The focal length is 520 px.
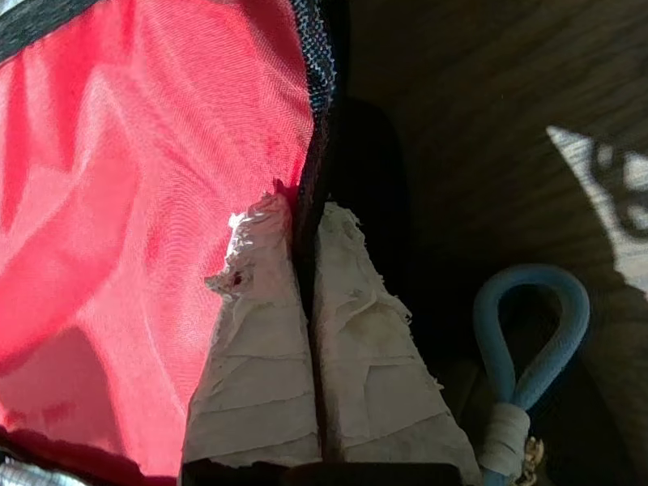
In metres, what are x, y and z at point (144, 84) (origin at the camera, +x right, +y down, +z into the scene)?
(-0.054, -0.048, 0.152)

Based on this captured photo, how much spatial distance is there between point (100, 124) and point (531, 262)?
17.3 centimetres

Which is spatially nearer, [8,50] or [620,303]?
[8,50]

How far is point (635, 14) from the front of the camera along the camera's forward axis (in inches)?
6.54

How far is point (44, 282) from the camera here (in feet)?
0.644

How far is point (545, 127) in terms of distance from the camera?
19.3 cm

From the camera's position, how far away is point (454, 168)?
215mm

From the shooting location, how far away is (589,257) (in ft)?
0.699

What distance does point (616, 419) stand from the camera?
250mm

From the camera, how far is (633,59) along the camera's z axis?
172mm

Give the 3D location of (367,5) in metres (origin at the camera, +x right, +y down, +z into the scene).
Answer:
(0.015, -0.086, 0.193)

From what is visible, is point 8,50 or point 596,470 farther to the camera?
point 596,470

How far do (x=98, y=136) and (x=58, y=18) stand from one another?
0.121 feet

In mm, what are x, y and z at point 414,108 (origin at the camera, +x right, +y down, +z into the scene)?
(33, -52, 207)

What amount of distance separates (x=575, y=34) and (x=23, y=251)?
8.09 inches

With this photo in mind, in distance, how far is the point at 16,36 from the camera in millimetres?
150

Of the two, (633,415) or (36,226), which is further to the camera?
(633,415)

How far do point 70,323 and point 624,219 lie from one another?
21.6cm

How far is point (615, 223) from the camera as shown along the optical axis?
20.2 cm

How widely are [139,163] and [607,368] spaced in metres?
0.209

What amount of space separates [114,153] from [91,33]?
38 mm
